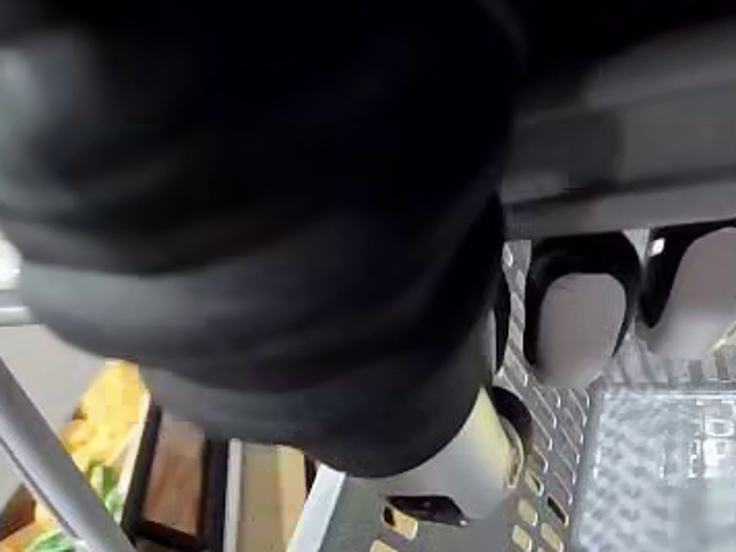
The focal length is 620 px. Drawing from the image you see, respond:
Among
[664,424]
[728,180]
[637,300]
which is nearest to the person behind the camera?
[728,180]

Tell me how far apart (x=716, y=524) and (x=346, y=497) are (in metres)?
0.228

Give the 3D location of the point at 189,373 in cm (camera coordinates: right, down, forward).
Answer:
(-1.8, 1.0, 6.5)

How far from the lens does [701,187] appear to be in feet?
0.227

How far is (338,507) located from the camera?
0.175 m

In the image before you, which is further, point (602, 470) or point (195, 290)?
point (602, 470)

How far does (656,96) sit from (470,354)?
0.034 meters

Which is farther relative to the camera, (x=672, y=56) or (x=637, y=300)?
(x=637, y=300)

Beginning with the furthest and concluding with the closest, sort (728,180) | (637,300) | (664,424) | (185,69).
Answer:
(664,424) > (637,300) > (728,180) > (185,69)

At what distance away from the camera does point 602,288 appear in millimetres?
92

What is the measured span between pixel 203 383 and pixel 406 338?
2.2cm

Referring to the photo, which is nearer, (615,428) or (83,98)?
(83,98)

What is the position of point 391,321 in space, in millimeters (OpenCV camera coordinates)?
(2, 5, 63)

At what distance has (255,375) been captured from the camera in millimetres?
65

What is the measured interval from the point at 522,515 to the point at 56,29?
276 millimetres

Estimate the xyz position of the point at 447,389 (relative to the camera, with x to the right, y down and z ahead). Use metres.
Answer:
(0.010, 0.014, 0.074)

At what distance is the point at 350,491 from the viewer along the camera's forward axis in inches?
7.08

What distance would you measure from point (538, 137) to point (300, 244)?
3.2 cm

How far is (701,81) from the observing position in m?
0.063

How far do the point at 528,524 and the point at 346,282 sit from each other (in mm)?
260

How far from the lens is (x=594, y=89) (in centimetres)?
6.7

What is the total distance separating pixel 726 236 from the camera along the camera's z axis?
86 millimetres

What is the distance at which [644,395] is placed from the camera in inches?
13.82
